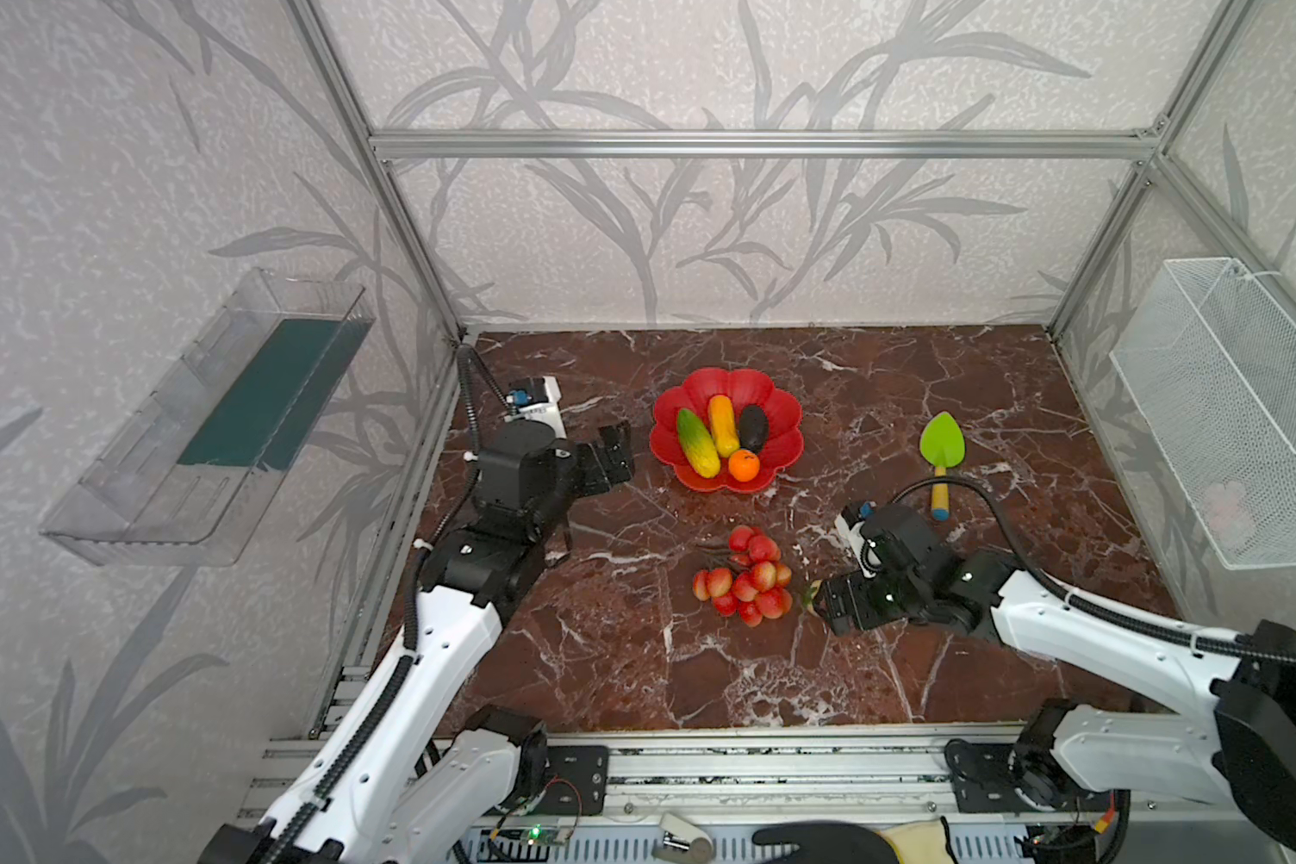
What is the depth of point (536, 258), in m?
1.151
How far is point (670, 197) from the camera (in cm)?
105.9
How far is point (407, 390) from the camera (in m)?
1.119
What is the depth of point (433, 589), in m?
0.516
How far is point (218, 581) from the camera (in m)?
0.713
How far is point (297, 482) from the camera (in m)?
0.841
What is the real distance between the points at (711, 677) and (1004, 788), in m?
0.370
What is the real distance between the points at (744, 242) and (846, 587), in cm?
63.2
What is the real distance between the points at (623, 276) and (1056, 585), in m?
0.878
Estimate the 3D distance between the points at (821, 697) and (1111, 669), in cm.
40.0
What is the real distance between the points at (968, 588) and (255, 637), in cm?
82.6
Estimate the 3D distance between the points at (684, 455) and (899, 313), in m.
0.542
